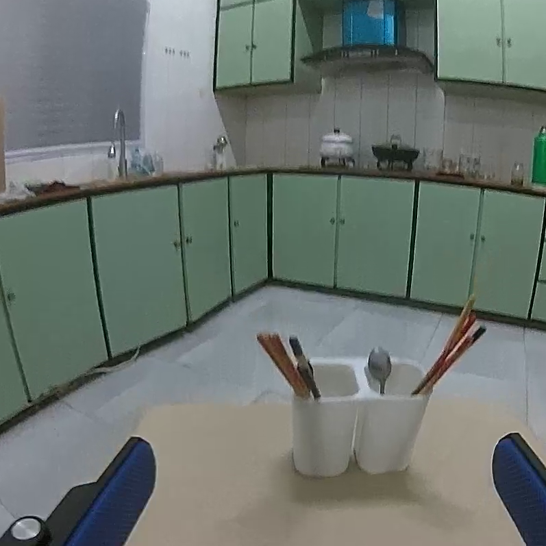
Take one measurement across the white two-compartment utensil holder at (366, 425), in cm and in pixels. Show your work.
Actual span ≈ 14.1 cm
Edge pixels: (292, 417), (422, 417)
Span in pixels = 422 - 292 = 130 px
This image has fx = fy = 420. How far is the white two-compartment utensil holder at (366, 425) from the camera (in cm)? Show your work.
Depth = focal length · actual span / span in pixels = 420 · 14.1 / 130 = 45.6 cm
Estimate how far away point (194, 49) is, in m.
2.327
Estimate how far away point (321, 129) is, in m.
2.829
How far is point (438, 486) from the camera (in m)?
0.456
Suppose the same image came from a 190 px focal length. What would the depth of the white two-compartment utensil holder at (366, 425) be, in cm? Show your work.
Depth = focal length · actual span / span in pixels = 190 · 14.1 / 130 = 20.6 cm
